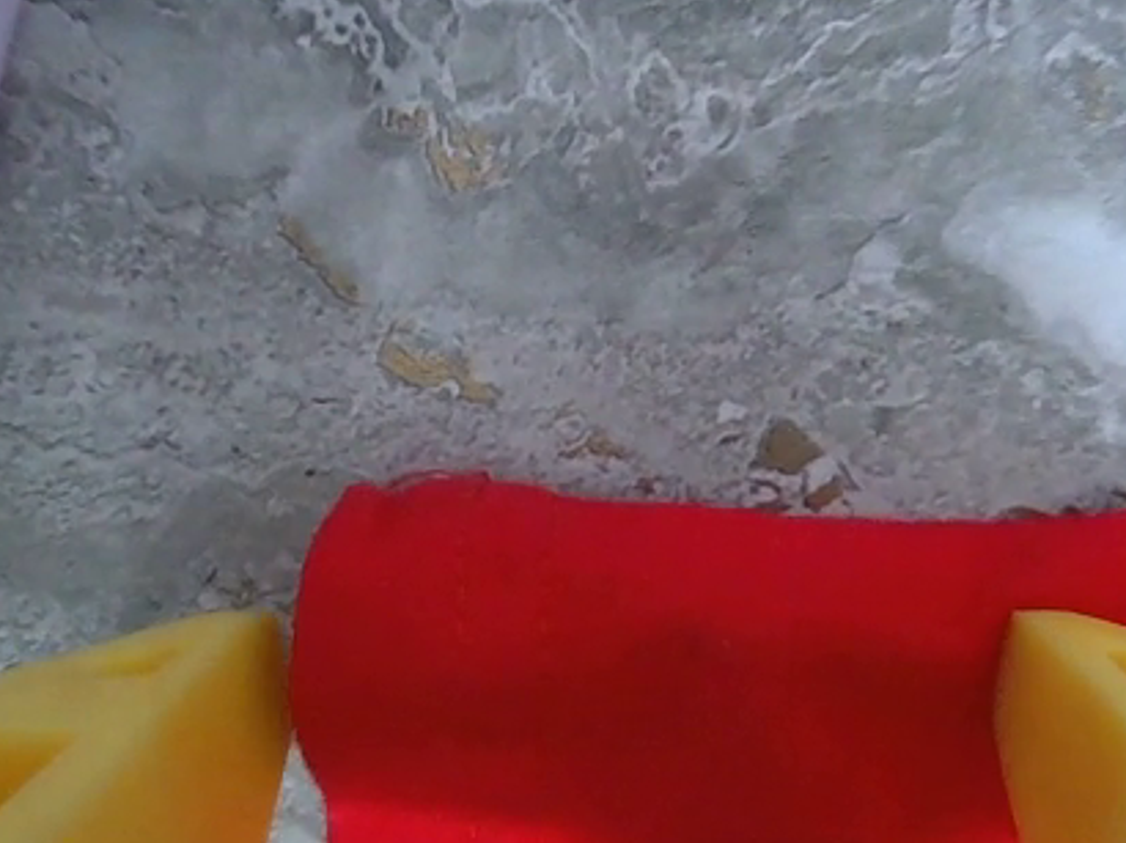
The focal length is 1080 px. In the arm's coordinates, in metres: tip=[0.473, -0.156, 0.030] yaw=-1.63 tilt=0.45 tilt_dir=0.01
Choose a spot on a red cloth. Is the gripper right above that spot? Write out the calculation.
Red cloth: at (586, 712)
Spot straight below the gripper: (641, 668)
Error right in the image ≈ -0.005 m
Error up in the image ≈ -0.004 m
Image right, in the arm's axes = (cos(yaw), sin(yaw)) = (cos(-1.63), sin(-1.63)) = (-0.059, -0.998)
Image up, in the arm's axes = (-sin(yaw), cos(yaw)) = (0.998, -0.059)
Move = error right · image right + error up · image up = -0.005 · (-0.059, -0.998) + (-0.004) · (0.998, -0.059) = (-0.004, 0.005) m
New position = tip + move = (0.473, -0.156) + (-0.004, 0.005) = (0.469, -0.151) m
Distance to move = √((-0.004)² + 0.005²) = 0.006 m
Lined up (within 0.02 m)? 0.006 < 0.02, so yes
